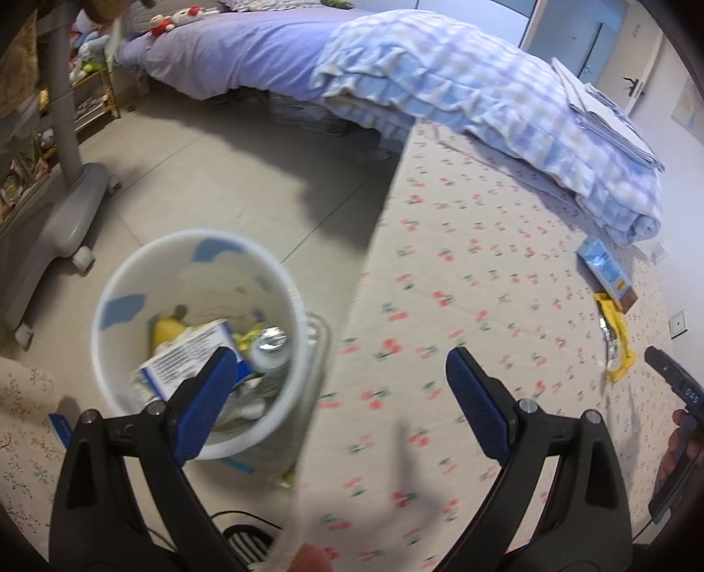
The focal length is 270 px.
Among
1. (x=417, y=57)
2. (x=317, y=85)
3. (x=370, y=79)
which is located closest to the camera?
(x=417, y=57)

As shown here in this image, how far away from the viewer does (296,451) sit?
0.968 ft

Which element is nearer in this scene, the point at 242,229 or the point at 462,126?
the point at 462,126

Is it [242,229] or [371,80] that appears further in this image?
[242,229]

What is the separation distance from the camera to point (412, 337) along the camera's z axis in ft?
0.63

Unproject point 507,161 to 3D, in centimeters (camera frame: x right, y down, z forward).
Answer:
(26.1, -18.1, 33.8)

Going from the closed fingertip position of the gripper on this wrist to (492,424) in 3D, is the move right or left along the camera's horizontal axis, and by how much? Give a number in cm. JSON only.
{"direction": "right", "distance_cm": 4.7}

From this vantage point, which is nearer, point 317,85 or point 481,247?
point 481,247

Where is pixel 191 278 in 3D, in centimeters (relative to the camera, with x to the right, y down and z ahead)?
(-15.8, 0.1, 25.6)

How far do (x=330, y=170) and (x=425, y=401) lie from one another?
27.72 inches

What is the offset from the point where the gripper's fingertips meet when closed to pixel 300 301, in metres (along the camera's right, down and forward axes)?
(-0.031, -0.016, 0.074)

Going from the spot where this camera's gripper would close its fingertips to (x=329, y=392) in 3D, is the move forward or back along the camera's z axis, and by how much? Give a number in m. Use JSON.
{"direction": "forward", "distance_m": 0.033}

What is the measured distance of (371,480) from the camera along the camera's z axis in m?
0.14

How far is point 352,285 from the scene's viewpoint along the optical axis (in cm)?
57.1

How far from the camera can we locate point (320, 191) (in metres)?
0.69

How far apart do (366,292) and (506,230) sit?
0.643 ft

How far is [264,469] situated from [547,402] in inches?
13.13

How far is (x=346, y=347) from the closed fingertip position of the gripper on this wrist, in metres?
0.05

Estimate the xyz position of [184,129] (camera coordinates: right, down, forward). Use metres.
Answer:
(-0.600, -0.564, 0.796)

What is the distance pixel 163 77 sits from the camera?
67.3 cm

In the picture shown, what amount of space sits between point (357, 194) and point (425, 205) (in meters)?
0.47

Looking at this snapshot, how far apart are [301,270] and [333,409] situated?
0.43m

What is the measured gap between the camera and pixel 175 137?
0.77 m

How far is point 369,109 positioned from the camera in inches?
17.67

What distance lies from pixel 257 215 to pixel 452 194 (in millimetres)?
480

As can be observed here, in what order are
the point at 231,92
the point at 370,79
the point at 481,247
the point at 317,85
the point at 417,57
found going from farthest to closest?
the point at 231,92
the point at 317,85
the point at 370,79
the point at 417,57
the point at 481,247

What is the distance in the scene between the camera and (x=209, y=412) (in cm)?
7.8
